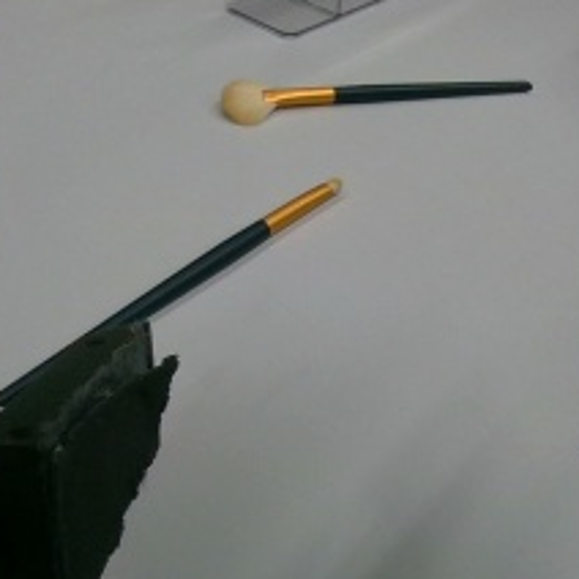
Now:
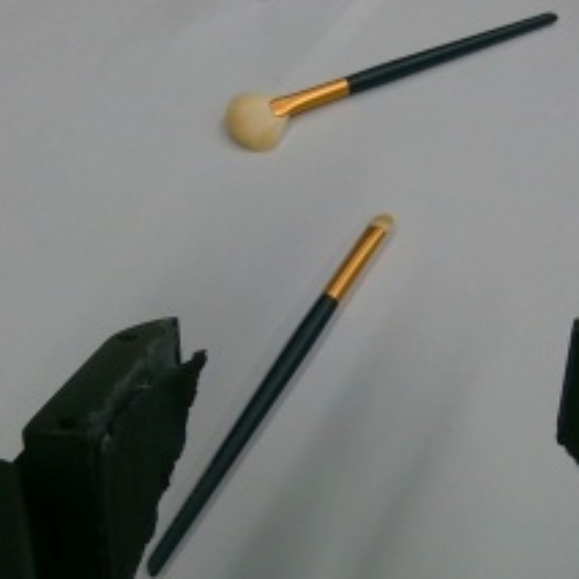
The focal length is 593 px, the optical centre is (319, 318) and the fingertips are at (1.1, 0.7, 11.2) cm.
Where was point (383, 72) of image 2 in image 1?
[369, 91]
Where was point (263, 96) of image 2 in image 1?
[257, 85]
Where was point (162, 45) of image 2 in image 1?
[188, 51]
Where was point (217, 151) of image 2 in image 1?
[207, 123]
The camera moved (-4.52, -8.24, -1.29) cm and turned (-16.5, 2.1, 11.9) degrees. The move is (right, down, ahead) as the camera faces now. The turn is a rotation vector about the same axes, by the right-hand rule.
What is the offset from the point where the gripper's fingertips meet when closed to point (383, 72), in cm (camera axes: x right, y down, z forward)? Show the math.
In image 1: (369, 91)
Lens distortion: small
Corrected for the turn = (369, 91) rotated by (16.5, -2.1, -11.9) degrees = (278, -139)
Shift in y = -139 − 72 = -211 px
Pixels from centre = -139 − 318 = -457 px
Depth = (focal length × move down − pixels from centre × move ahead) ÷ shift = (593 × (-8.24) − (-457) × (-1.29)) ÷ (-211) = (-4886.32 − 589.53) ÷ (-211) = -5475.85 ÷ (-211) = 26.0 cm
Right of the camera = (x − centre x) × depth ÷ focal length = (383 − 319) × 26.0 ÷ 593 = 2.8 cm
Down from the camera = (y − centre y) × depth ÷ focal length = (72 − 318) × 26.0 ÷ 593 = -10.8 cm
From the fingertips = (right, down, depth) − fingertips = (2.8, -10.8, 26.0) − (1.1, 0.7, 11.2) = (1.7, -11.5, 14.8) cm
Is that point where the fingertips would close? no
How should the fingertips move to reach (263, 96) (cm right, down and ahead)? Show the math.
In image 1: (257, 85)
Lens distortion: small
Corrected for the turn = (257, 85) rotated by (16.5, -2.1, -11.9) degrees = (147, -120)
Shift in y = -120 − 96 = -216 px
Pixels from centre = -120 − 318 = -438 px
Depth = (focal length × move down − pixels from centre × move ahead) ÷ shift = (593 × (-8.24) − (-438) × (-1.29)) ÷ (-216) = (-4886.32 − 565.02) ÷ (-216) = -5451.34 ÷ (-216) = 25.2 cm
Right of the camera = (x − centre x) × depth ÷ focal length = (263 − 319) × 25.2 ÷ 593 = -2.4 cm
Down from the camera = (y − centre y) × depth ÷ focal length = (96 − 318) × 25.2 ÷ 593 = -9.4 cm
From the fingertips = (right, down, depth) − fingertips = (-2.4, -9.4, 25.2) − (1.1, 0.7, 11.2) = (-3.5, -10.1, 14.0) cm
Is that point where the fingertips would close? no
